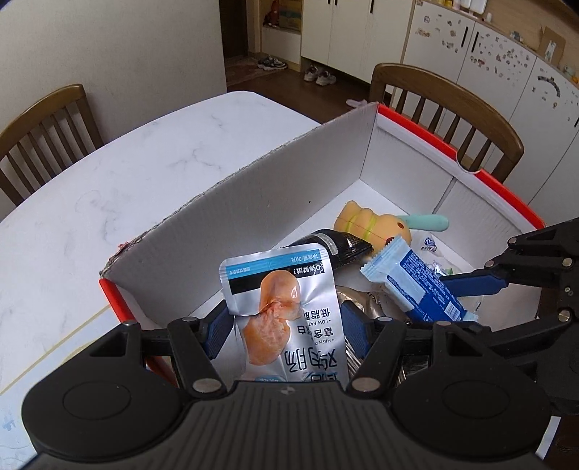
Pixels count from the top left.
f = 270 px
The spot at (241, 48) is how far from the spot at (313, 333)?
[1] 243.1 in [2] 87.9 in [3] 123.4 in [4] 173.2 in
3
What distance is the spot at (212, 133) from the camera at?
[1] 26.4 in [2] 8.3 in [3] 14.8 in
3
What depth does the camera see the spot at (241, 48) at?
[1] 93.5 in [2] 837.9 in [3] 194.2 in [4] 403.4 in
1
